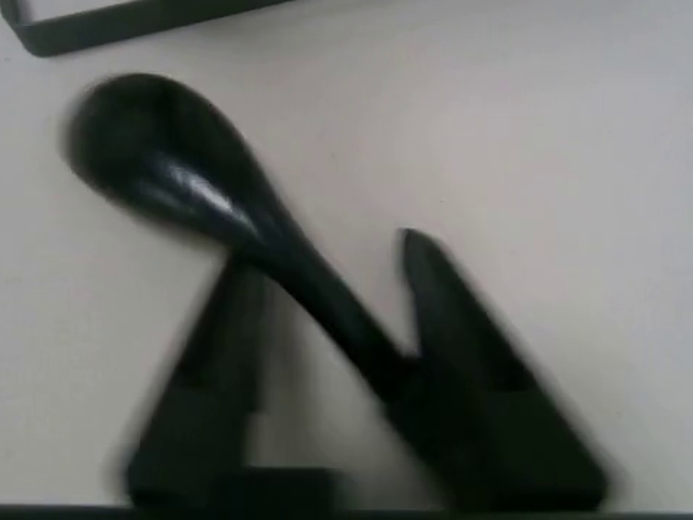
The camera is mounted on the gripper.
How far is the surface at <656, 25> from where the picture was taken? 141 millimeters
Please report the distance between the lens and the surface at <462, 32>. 135 millimeters
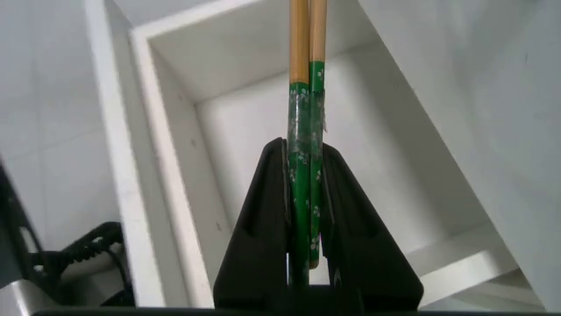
How far is the open drawer at <158, 175> from where the picture was taken? 245 millimeters
Please report the distance between the lens and the surface at <23, 147>. 852 millimeters
